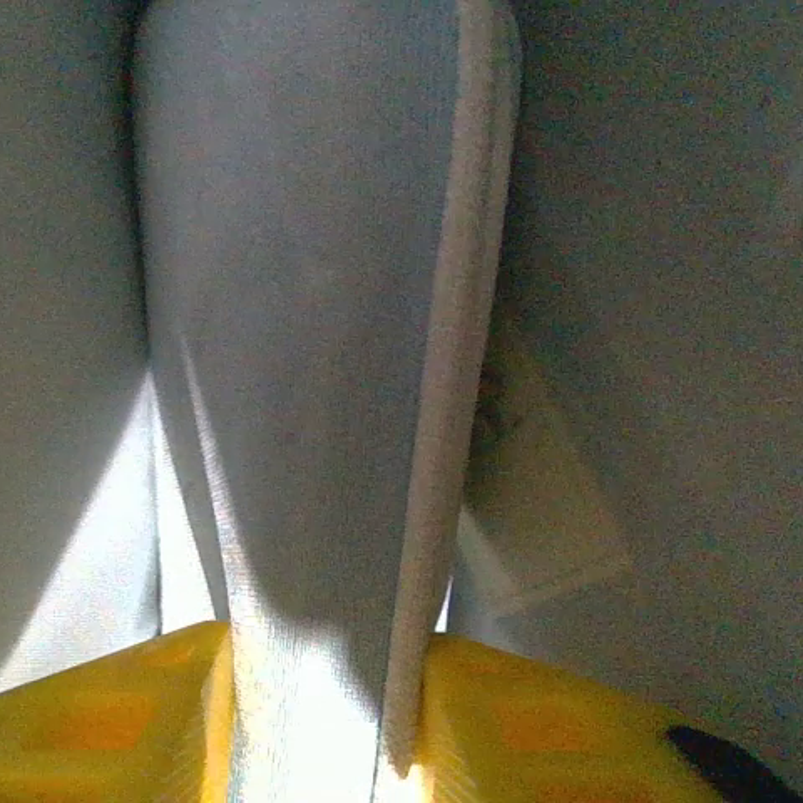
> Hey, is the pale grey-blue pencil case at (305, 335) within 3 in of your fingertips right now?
yes
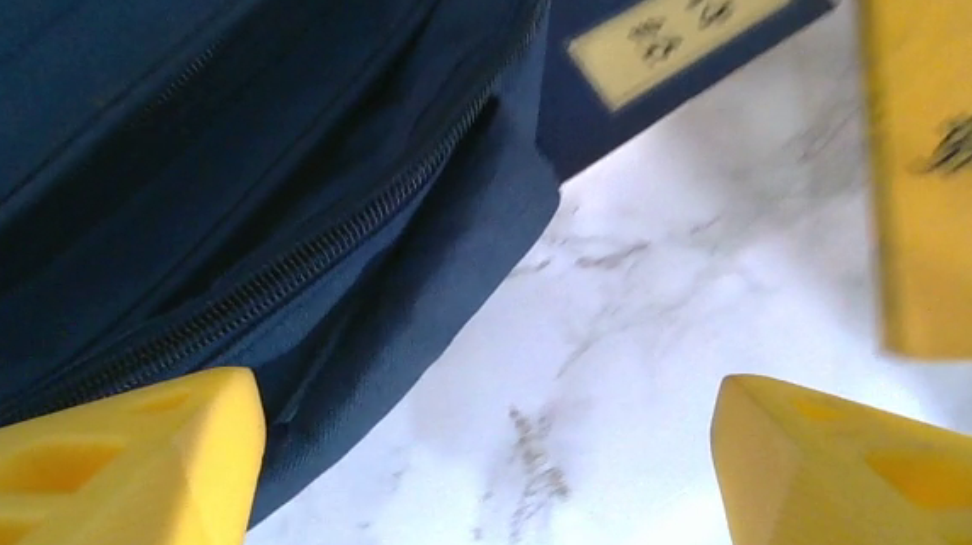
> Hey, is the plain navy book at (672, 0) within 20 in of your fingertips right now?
yes
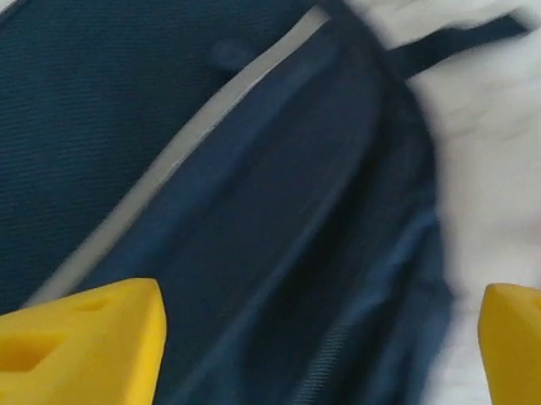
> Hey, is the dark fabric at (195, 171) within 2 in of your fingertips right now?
no
